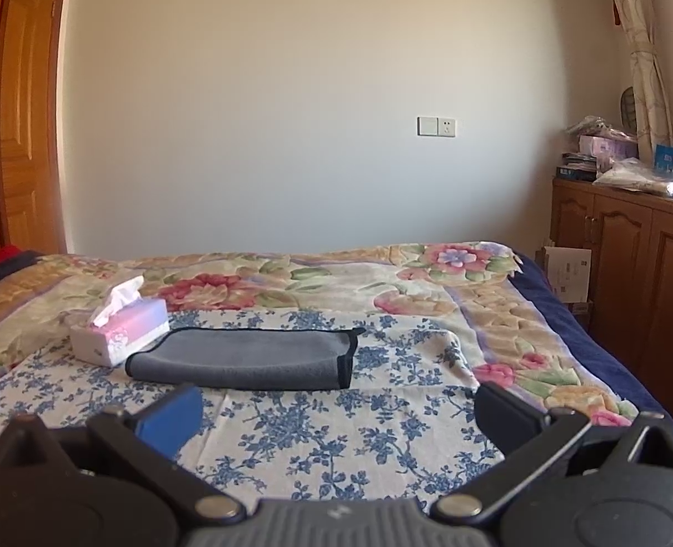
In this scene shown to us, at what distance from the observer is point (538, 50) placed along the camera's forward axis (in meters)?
1.53

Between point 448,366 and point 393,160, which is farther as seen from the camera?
point 393,160

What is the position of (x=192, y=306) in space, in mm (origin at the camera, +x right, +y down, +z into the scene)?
(-294, 66, 803)

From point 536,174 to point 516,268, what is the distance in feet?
3.21

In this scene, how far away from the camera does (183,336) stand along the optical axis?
0.60m

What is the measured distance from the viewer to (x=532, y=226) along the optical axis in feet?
5.76

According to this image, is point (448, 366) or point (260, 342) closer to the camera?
point (448, 366)

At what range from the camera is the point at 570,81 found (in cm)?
155.5

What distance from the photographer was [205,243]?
6.120 ft

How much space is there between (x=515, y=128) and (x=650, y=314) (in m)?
1.02

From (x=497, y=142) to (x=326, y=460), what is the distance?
168.7 cm

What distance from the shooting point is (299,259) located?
1086mm

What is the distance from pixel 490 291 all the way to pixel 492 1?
149.6 cm

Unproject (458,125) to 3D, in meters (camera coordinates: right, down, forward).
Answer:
(0.530, -0.647, 1.665)

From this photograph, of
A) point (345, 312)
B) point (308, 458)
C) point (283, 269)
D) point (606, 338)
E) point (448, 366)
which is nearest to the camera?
point (308, 458)

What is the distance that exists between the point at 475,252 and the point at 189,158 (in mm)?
1351

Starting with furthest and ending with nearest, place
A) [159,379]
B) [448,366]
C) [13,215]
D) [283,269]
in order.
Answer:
[13,215] > [283,269] > [448,366] > [159,379]

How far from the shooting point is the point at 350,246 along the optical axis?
183.7cm

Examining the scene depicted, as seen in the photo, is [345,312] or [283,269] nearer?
[345,312]

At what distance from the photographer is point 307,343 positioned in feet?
1.89

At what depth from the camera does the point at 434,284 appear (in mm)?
903

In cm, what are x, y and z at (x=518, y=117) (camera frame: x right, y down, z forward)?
(81.1, -70.9, 163.0)

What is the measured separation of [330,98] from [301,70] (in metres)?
0.18
